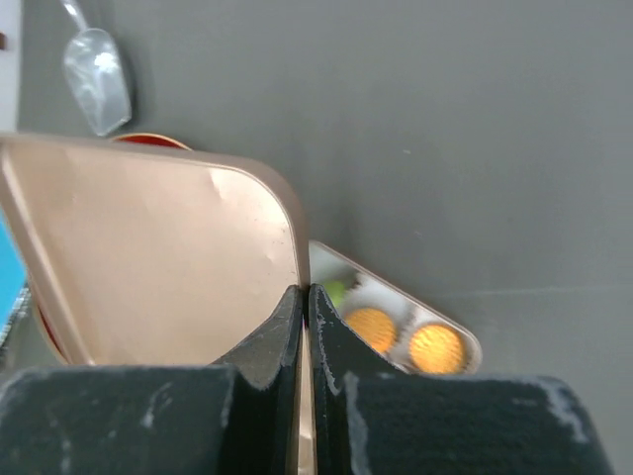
Q1. Distance of the rectangular metal tin seen at (472, 346) from the lens? Tell me briefly.
A1. Depth: 13.7 in.

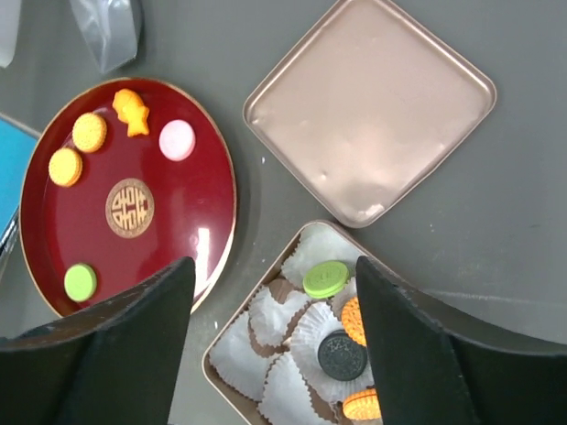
Q2. Distance of the red plate seen at (187, 212) from the lens? Tell me briefly.
A2. Depth: 15.9 in.

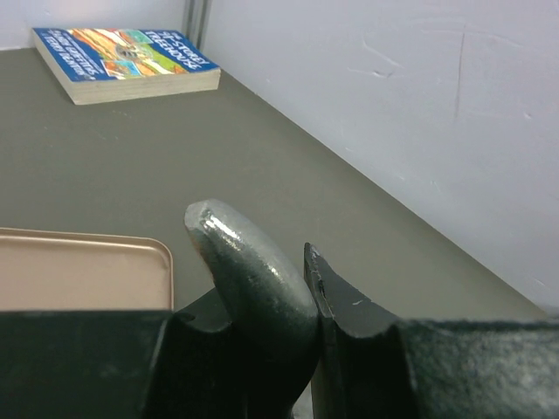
Q3. Distance of pixel (57, 86) from the lens? Tell me briefly.
A3. Depth: 15.7 in.

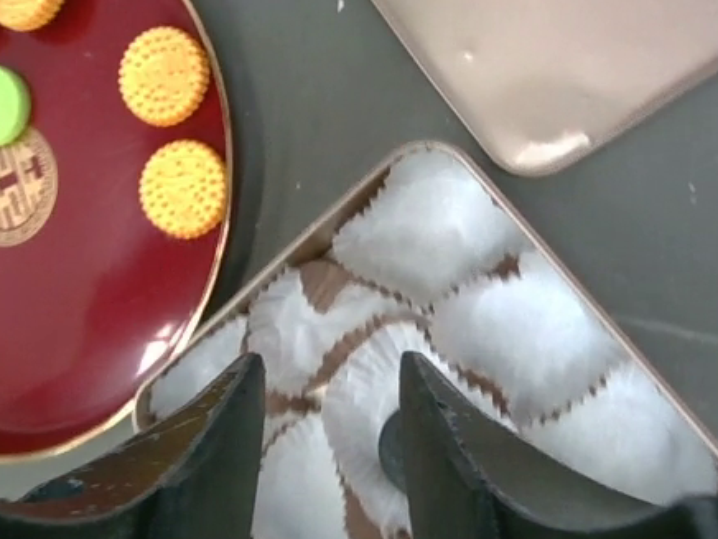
Q4. Distance of the dark red plate seen at (84, 356) from the lens? Tell me briefly.
A4. Depth: 13.5 in.

